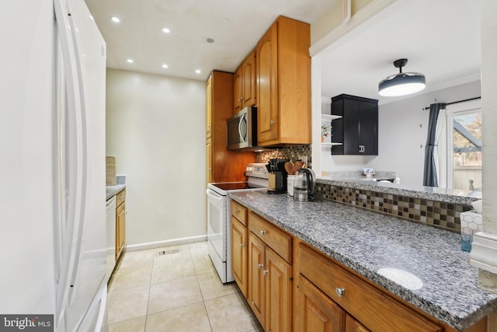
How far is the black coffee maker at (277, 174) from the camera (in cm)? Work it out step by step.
Opposite edges: (275, 158), (277, 193)
Physical size ≈ 34.4 cm
Apparent size = √((277 - 275)² + (193 - 158)²) = 35 px
Focal length ≈ 200 px
Distance = focal length · physical size / apparent size = 200 · 34.4 / 35 = 196.6 cm
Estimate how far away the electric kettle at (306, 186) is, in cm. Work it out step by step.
Opposite edges: (306, 168), (302, 201)
Physical size ≈ 26.5 cm
Apparent size = √((306 - 302)² + (201 - 168)²) = 33 px
Distance = focal length · physical size / apparent size = 200 · 26.5 / 33 = 160.6 cm
